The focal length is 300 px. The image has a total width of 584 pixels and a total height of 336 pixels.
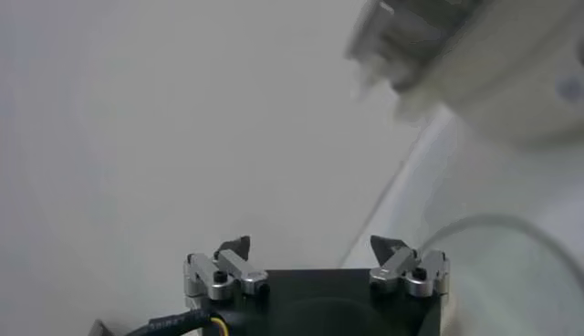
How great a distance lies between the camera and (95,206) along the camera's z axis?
70.7cm

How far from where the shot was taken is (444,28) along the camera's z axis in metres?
0.235

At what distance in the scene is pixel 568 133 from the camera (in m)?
0.264

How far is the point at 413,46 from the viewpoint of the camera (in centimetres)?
26.0

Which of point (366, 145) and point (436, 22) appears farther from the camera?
point (366, 145)

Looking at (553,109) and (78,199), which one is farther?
(78,199)

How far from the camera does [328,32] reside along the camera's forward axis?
0.614 meters

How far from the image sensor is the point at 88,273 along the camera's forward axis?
0.745m

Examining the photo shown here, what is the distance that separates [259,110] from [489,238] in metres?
0.487

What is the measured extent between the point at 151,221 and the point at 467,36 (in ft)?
2.337

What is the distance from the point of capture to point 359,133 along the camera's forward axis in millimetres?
644

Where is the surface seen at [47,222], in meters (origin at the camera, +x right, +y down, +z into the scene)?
(-0.594, 0.123, 0.713)

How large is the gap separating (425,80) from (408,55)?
31 mm

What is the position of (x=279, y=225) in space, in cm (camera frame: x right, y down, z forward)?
(-3.5, 12.4, 69.0)

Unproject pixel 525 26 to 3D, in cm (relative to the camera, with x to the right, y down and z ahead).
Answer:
(16.6, -10.4, 21.4)

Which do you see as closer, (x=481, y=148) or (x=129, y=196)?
(x=481, y=148)

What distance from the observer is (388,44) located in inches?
10.70

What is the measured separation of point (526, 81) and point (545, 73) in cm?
1.3

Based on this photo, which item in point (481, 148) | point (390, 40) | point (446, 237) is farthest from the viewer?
point (481, 148)

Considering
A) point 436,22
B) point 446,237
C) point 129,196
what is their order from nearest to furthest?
point 436,22 → point 446,237 → point 129,196

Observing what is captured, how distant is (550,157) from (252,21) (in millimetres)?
554

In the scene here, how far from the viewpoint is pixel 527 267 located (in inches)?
9.68

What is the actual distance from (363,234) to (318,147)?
8.39 inches
